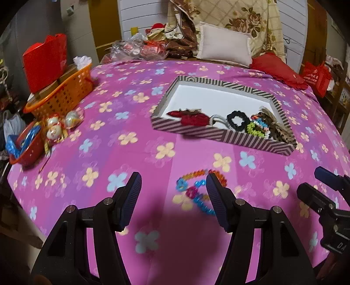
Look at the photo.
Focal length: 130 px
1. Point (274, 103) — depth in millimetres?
Approx. 324 millimeters.
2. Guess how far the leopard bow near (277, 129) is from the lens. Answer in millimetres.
Approx. 243 millimeters.
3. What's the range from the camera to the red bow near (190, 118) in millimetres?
Approx. 232 millimeters.
